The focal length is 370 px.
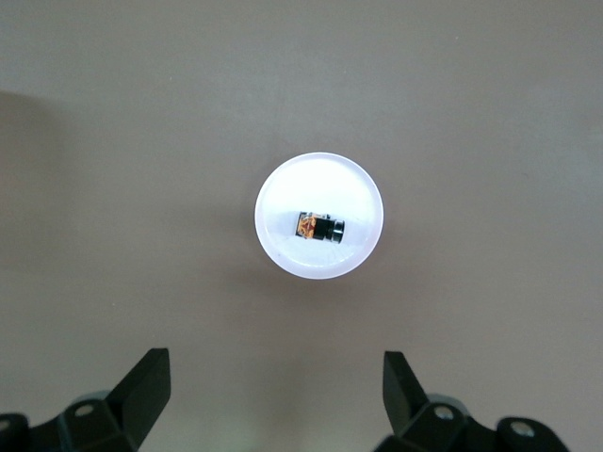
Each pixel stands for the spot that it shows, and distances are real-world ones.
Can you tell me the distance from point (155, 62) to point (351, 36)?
0.271 m

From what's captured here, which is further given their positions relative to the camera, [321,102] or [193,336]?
[193,336]

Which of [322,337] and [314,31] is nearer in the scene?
[314,31]

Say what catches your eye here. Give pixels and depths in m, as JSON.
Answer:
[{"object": "orange switch", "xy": [319, 227], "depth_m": 0.514}, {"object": "white plate", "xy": [320, 184], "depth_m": 0.525}]

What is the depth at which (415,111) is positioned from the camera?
514mm

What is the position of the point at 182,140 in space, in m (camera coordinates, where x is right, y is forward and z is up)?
(-0.173, 0.518, 0.124)

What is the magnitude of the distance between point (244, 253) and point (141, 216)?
0.161 m

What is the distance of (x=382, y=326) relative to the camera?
1.897ft

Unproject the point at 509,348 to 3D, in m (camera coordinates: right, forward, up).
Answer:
(0.334, 0.589, -0.198)

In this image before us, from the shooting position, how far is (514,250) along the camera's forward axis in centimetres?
55.7

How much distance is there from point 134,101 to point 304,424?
22.50 inches

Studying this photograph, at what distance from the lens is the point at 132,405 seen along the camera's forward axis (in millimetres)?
117

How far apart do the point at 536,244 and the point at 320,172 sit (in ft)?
1.150

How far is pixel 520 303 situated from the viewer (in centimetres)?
57.4

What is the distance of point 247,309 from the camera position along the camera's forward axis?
56.9 cm

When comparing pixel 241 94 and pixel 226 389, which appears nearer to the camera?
pixel 241 94

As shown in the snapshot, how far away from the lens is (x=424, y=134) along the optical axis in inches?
20.50

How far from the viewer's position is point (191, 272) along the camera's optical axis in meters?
0.557
